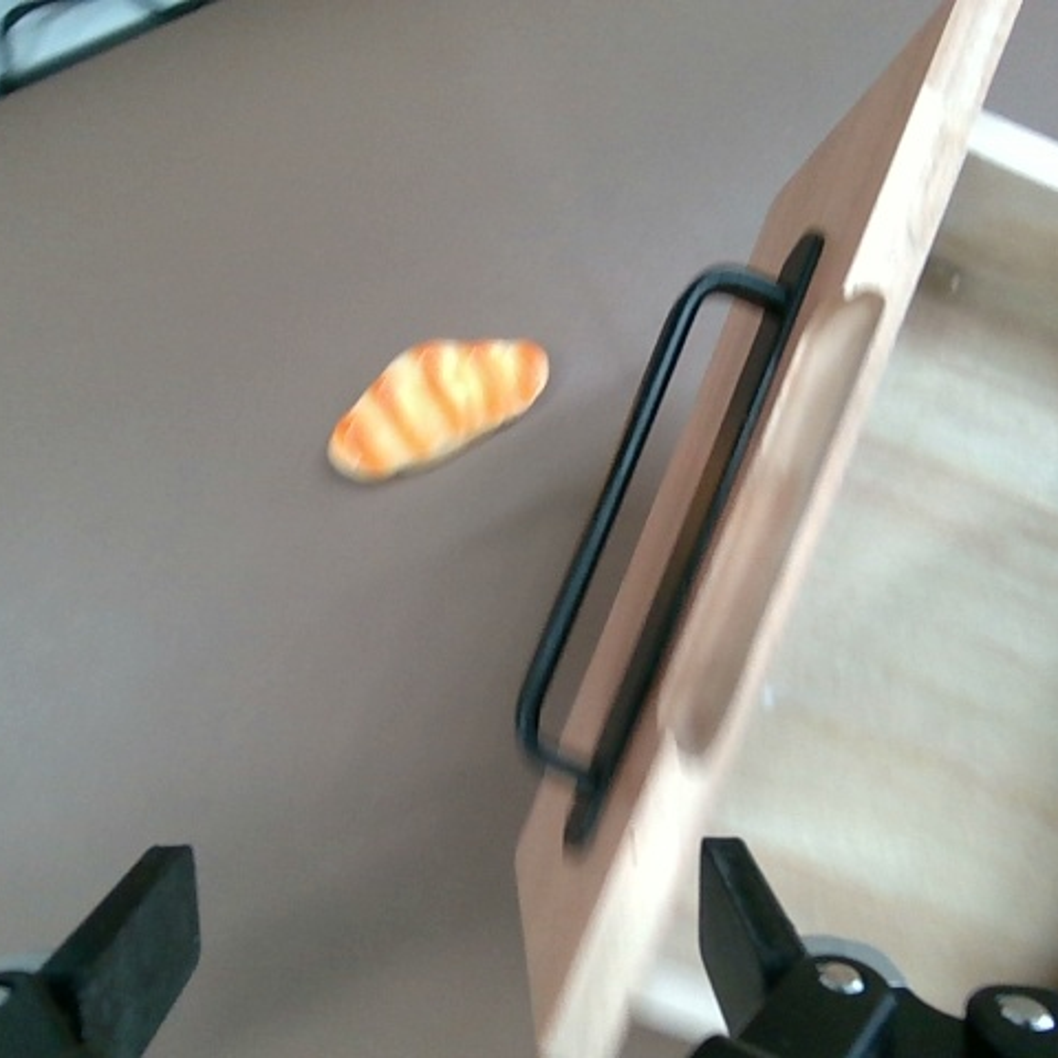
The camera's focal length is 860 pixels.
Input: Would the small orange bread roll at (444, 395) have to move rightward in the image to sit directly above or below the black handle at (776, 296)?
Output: Yes.
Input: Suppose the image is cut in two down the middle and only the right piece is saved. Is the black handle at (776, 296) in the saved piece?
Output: Yes.
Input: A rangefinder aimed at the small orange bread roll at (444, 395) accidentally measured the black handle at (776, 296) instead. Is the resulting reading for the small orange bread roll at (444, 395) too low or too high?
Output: Too low.
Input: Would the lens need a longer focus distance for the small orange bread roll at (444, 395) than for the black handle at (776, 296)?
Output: Yes.
